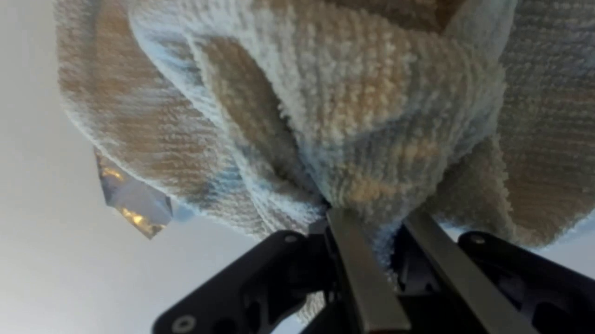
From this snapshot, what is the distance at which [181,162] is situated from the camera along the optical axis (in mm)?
168

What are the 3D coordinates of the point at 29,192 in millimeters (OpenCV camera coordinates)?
(-171, 15, 217)

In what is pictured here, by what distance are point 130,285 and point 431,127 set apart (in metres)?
0.239

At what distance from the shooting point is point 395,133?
11.2 centimetres

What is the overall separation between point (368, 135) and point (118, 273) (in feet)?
0.724

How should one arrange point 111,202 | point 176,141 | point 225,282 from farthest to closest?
point 111,202 > point 176,141 > point 225,282

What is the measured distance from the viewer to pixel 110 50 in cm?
16.0

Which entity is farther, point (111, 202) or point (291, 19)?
point (111, 202)

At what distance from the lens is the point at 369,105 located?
0.355 ft

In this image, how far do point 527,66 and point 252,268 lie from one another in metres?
0.134

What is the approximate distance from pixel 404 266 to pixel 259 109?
76 mm

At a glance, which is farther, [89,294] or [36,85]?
[89,294]

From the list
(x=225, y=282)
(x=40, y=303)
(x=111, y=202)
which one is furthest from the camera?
(x=40, y=303)

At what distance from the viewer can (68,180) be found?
210 millimetres

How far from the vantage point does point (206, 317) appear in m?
0.080

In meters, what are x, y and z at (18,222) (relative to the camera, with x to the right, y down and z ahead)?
(-0.189, 0.036, 0.230)

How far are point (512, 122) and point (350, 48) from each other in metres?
0.089

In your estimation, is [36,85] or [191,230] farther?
[191,230]

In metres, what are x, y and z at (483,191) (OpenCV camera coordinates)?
(0.070, 0.009, 0.129)

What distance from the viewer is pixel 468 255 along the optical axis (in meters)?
0.105

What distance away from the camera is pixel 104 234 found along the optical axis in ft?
0.751

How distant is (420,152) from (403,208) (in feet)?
0.068

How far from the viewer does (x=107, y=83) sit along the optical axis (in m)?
0.161
